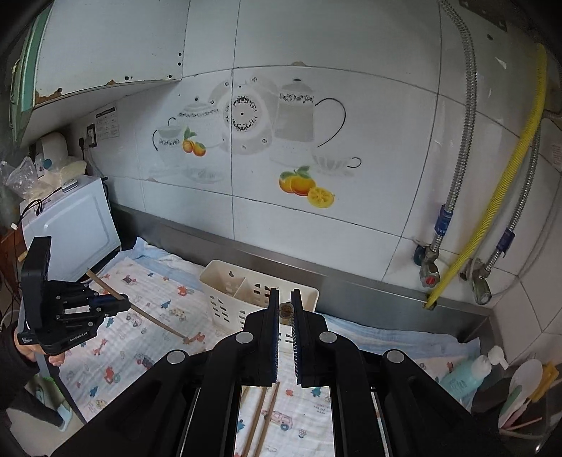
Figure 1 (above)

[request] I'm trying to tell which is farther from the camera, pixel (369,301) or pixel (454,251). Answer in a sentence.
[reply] I think pixel (369,301).
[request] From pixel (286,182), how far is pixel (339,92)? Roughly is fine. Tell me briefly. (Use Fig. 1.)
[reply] Straight line: 0.18 metres.
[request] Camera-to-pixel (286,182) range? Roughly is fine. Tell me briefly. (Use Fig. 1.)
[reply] 0.38 metres or so.
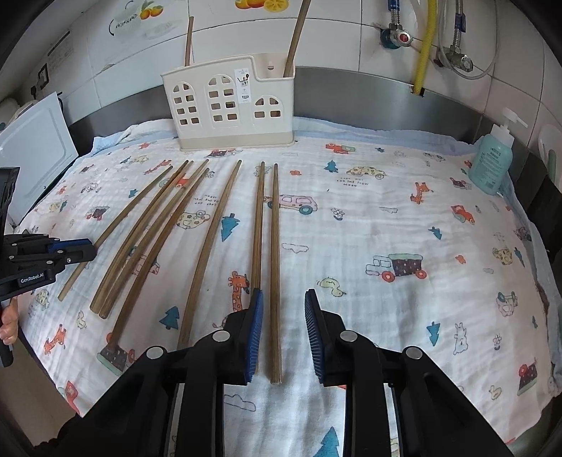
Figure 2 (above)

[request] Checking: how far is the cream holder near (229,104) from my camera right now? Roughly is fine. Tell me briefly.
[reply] About 0.27 metres from the camera.
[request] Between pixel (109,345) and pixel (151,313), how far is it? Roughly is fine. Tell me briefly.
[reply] Best guess: 0.05 metres.
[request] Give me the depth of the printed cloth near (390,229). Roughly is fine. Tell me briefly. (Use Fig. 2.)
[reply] About 0.19 metres from the camera.
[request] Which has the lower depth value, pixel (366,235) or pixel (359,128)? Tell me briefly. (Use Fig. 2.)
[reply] Should be pixel (366,235).
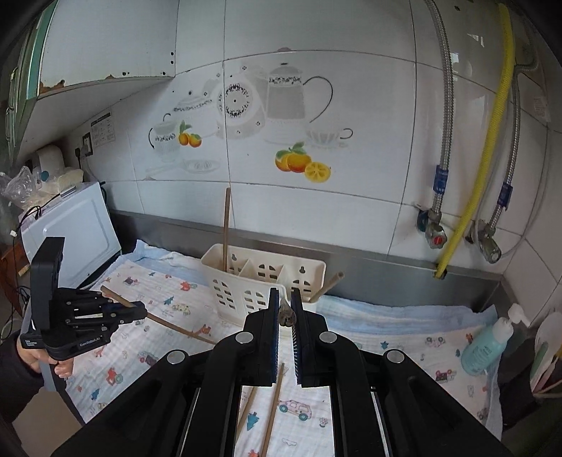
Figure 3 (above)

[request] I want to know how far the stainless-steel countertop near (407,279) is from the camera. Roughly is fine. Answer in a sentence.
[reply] It's about 0.38 metres away.
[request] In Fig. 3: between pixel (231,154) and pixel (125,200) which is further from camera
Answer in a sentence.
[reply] That's pixel (125,200).
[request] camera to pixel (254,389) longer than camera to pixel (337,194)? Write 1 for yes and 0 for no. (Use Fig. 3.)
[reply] 0
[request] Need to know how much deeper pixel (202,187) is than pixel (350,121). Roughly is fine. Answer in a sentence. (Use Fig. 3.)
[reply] It's 0.15 metres deeper.
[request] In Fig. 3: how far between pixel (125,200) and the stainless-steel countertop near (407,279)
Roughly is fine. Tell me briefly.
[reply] Best guess: 0.81 metres.
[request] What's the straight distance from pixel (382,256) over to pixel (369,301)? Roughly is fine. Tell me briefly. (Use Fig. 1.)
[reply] Looks like 0.10 metres.
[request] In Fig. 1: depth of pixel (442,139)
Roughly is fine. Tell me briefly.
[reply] Roughly 0.24 metres.
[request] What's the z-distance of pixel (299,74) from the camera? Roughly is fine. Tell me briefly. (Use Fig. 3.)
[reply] 0.29 metres, roughly.
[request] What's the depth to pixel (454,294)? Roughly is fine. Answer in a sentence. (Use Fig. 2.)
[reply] The camera is 0.14 metres from pixel (454,294).
